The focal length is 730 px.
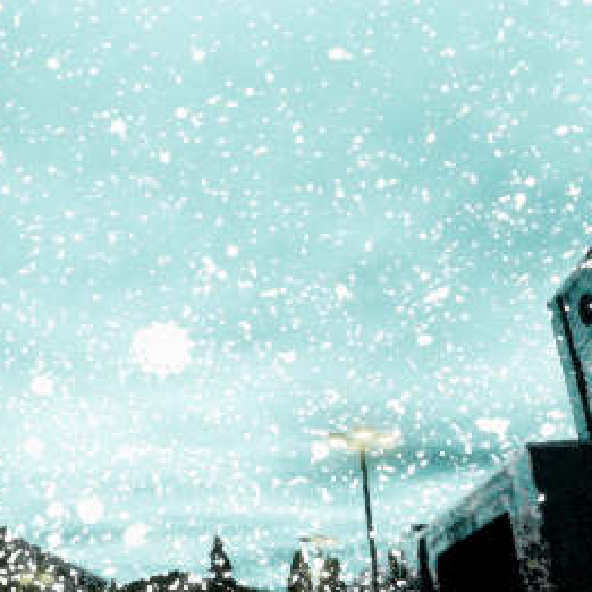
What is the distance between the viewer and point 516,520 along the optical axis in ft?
36.6

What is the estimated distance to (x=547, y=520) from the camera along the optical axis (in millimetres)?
9513

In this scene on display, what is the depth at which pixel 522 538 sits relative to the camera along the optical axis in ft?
33.7

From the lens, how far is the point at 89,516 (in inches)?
185

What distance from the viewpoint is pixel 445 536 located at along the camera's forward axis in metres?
15.3

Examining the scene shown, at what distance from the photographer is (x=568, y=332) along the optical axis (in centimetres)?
2854

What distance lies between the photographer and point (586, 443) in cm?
993
